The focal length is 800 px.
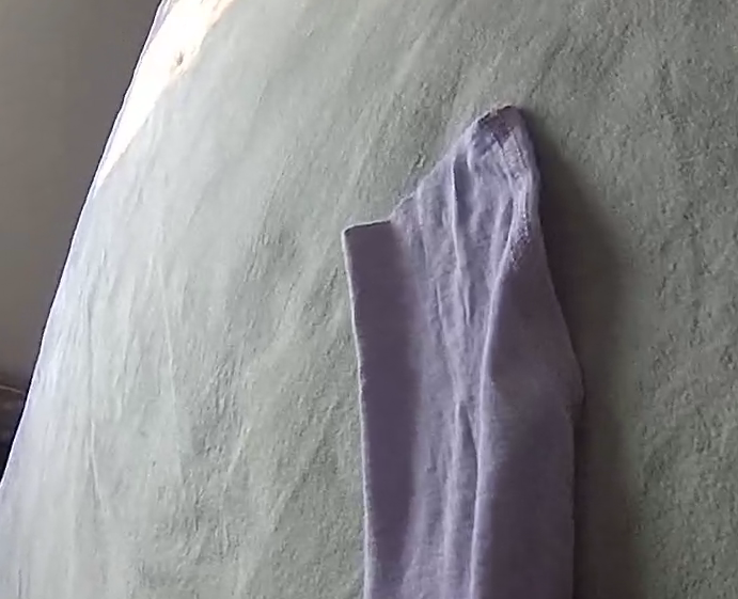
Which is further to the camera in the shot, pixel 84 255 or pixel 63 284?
pixel 63 284

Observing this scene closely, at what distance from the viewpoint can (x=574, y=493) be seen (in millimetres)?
169

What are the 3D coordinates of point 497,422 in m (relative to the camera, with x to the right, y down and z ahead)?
(0.029, 0.027, 0.176)

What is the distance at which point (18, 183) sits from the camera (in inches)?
92.16

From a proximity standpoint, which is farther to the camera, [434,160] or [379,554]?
[434,160]

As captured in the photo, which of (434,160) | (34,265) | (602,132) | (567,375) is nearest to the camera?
(567,375)

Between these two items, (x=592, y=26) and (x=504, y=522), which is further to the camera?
(x=592, y=26)

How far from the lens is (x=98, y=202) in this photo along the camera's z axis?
1.221 m

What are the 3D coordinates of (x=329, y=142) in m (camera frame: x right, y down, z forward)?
(-0.020, -0.076, 0.381)

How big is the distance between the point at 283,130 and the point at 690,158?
1.007 ft

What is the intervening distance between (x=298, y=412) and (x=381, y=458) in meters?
0.125

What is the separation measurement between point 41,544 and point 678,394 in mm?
979

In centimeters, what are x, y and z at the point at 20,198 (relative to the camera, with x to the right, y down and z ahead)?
(-110.4, -35.7, 235.7)

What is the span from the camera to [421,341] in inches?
8.68

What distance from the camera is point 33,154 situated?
91.50 inches

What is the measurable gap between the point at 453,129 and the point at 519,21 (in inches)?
1.80

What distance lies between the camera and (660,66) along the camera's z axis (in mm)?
195

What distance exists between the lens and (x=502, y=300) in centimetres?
19.7

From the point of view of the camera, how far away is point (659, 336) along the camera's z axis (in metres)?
0.170

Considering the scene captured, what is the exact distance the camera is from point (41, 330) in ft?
8.278

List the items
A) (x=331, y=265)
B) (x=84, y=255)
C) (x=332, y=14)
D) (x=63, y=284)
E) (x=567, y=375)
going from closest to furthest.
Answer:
(x=567, y=375), (x=331, y=265), (x=332, y=14), (x=84, y=255), (x=63, y=284)

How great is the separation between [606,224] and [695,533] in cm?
8.5

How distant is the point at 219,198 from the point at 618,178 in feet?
1.240
